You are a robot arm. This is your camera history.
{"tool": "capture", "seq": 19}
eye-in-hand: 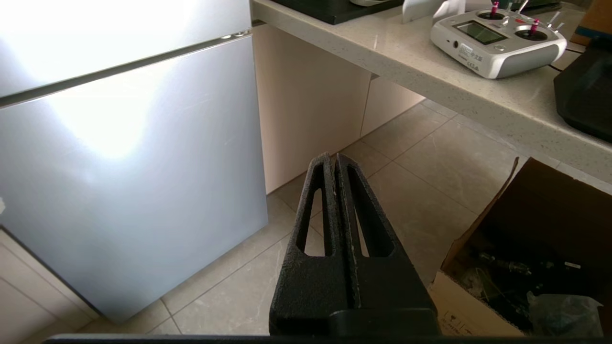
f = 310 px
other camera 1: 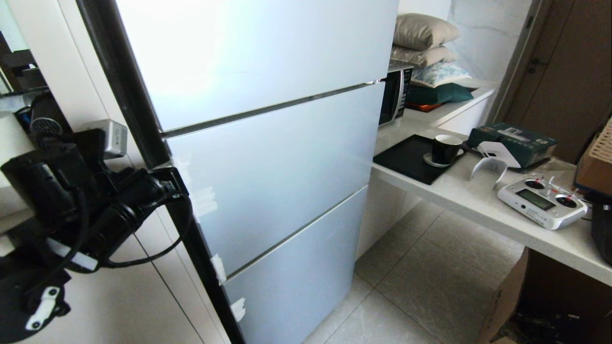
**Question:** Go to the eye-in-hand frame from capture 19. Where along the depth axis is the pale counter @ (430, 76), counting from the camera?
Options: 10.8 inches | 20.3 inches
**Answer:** 20.3 inches

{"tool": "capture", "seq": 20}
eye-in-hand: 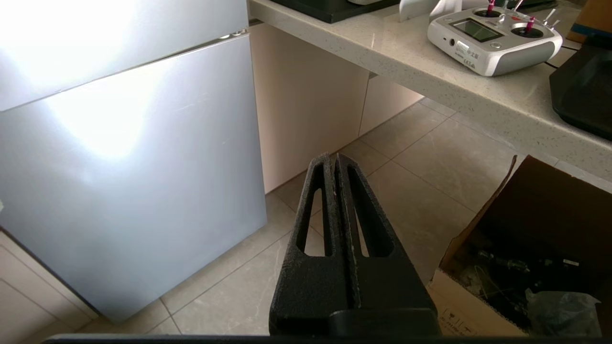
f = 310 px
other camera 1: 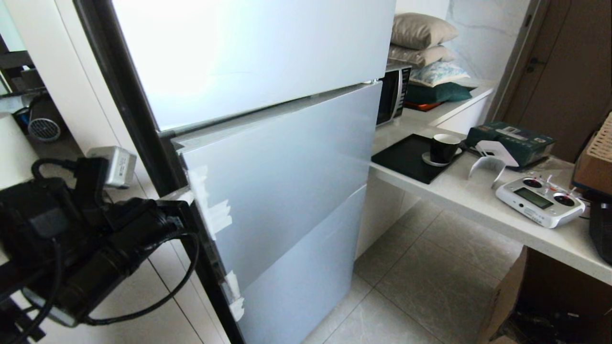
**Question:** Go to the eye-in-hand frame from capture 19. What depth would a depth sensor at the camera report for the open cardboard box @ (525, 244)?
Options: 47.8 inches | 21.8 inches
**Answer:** 47.8 inches

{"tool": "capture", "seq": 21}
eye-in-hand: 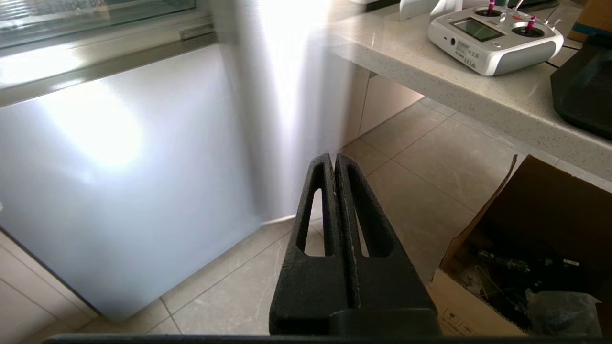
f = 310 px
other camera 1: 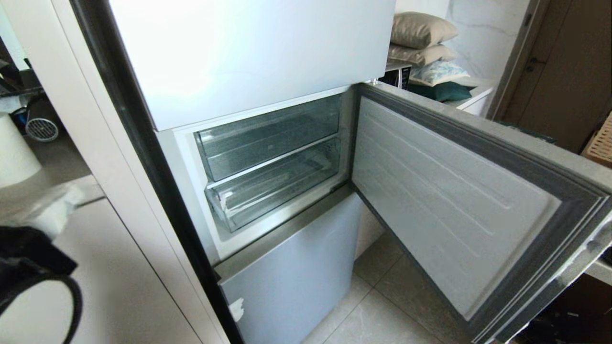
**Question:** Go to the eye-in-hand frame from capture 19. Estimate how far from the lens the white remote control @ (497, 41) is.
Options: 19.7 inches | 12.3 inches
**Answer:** 19.7 inches

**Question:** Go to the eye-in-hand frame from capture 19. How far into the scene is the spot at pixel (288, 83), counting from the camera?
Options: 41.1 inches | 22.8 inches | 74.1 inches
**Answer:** 41.1 inches

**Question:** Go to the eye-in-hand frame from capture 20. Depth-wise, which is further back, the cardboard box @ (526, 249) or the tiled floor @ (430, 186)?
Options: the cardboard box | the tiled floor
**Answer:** the tiled floor

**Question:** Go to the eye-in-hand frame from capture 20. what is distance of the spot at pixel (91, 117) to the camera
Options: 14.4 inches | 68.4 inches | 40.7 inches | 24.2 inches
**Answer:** 24.2 inches

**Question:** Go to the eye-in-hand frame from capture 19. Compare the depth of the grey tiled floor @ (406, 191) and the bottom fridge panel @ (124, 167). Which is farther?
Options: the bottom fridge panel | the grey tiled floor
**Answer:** the grey tiled floor

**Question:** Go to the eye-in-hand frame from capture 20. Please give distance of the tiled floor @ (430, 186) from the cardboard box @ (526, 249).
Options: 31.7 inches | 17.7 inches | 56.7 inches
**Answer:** 17.7 inches

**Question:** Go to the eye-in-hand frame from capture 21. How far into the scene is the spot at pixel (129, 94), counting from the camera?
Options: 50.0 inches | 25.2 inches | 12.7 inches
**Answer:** 25.2 inches

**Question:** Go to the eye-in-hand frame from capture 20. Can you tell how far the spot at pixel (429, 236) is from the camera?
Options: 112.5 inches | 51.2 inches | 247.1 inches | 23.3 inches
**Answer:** 51.2 inches

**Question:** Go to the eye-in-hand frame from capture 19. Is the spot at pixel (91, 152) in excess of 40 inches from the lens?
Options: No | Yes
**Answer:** No

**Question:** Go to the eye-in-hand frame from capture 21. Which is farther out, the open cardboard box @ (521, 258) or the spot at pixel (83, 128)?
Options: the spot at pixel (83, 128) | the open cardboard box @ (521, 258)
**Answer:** the open cardboard box @ (521, 258)

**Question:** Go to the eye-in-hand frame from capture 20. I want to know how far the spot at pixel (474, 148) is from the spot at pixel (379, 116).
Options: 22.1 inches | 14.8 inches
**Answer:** 22.1 inches

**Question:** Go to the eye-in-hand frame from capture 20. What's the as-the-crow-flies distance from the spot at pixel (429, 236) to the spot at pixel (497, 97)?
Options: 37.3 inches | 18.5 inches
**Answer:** 37.3 inches

